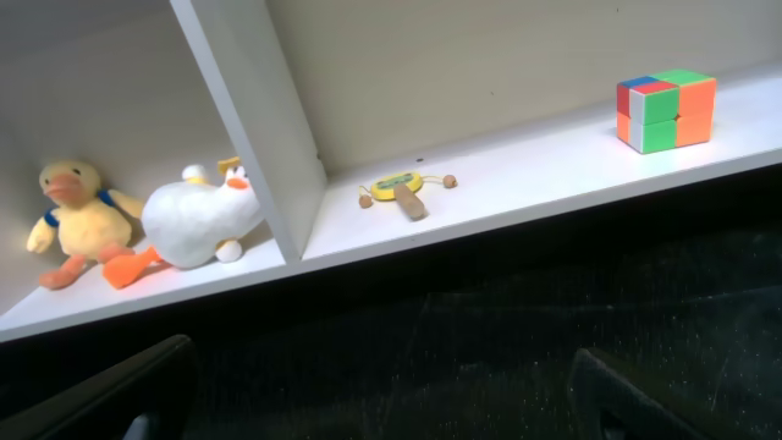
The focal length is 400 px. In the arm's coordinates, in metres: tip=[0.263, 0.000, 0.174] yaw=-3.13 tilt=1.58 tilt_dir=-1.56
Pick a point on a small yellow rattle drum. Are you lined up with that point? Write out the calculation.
Small yellow rattle drum: at (397, 187)
Going straight down, the gripper lands: below the image
Error right in the image ≈ -0.018 m
Error up in the image ≈ 0.275 m
Image right, in the arm's axes = (cos(yaw), sin(yaw)) = (cos(-3.13), sin(-3.13)) = (-1.000, -0.012)
Image up, in the arm's axes = (-sin(yaw), cos(yaw)) = (0.012, -1.000)
Move = error right × image right + error up × image up = -0.018 × (-1.000, -0.012) + 0.275 × (0.012, -1.000) = (0.021, -0.275) m
Target = tip + move = (0.263, 0.000) + (0.021, -0.275) = (0.284, -0.275) m
Length of the move = √(0.021² + (-0.275)²) = 0.276 m
Lined up (within 0.02 m)? 0.276 ≥ 0.02, so no
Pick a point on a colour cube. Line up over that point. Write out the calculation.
Colour cube: at (666, 98)
Going straight down, the gripper lands: below the image
Error right in the image ≈ 0.203 m
Error up in the image ≈ 0.244 m
Image right, in the arm's axes = (cos(yaw), sin(yaw)) = (cos(-3.13), sin(-3.13)) = (-1.000, -0.012)
Image up, in the arm's axes = (-sin(yaw), cos(yaw)) = (0.012, -1.000)
Move = error right × image right + error up × image up = 0.203 × (-1.000, -0.012) + 0.244 × (0.012, -1.000) = (-0.200, -0.246) m
Target = tip + move = (0.263, 0.000) + (-0.200, -0.246) = (0.063, -0.246) m
Length of the move = √((-0.200)² + (-0.246)²) = 0.317 m
Already lined up (within 0.02 m)? 0.317 ≥ 0.02, so no
